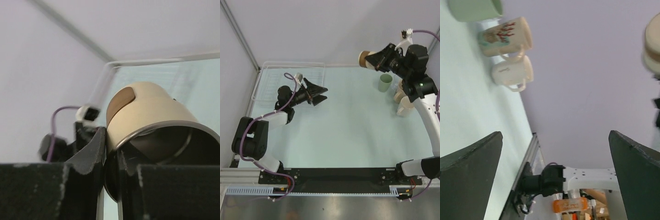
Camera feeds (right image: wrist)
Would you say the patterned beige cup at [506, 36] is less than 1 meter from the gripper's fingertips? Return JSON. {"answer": true}
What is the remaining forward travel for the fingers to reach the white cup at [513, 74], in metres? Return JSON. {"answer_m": 0.354}
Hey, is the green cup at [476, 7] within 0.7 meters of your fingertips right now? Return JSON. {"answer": true}
